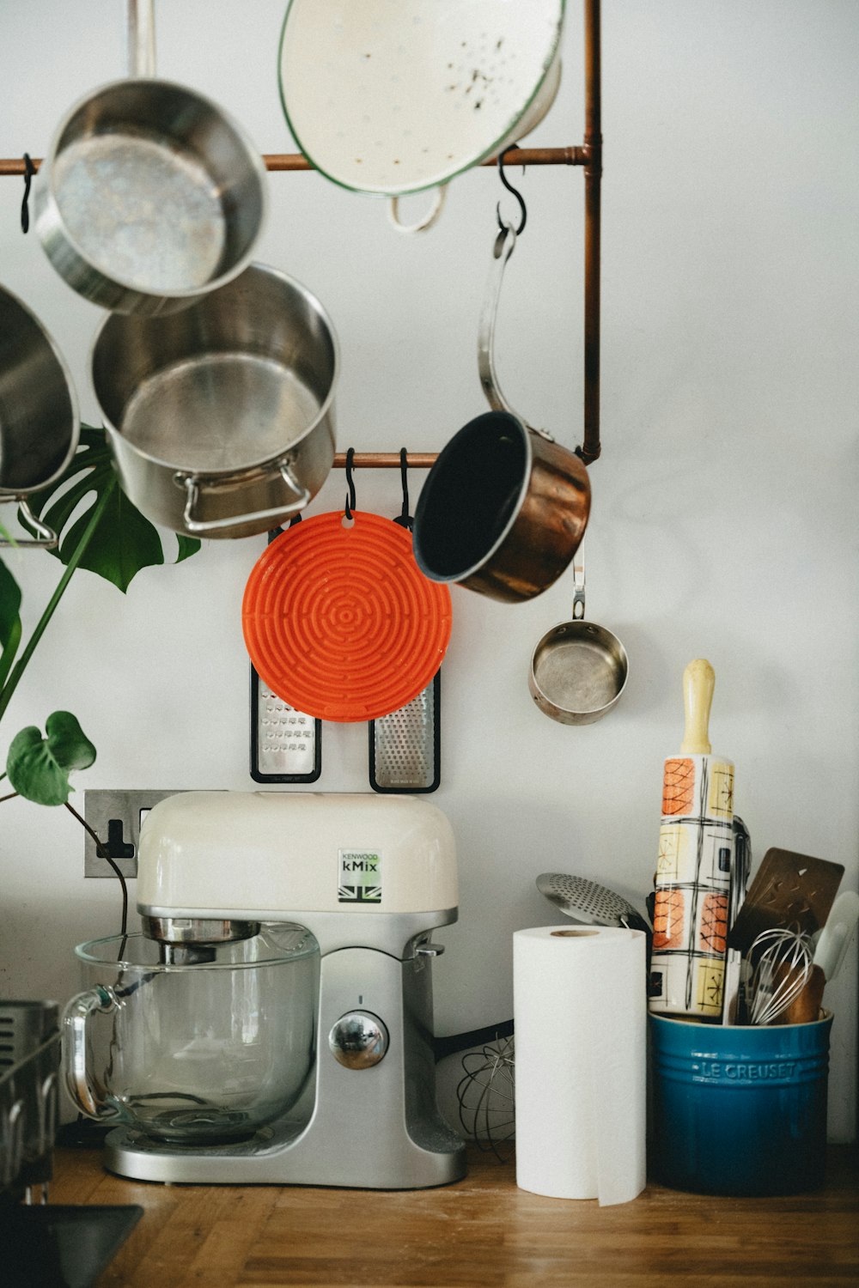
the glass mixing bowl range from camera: 152 cm
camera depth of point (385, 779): 172 cm
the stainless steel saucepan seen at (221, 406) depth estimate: 152 cm
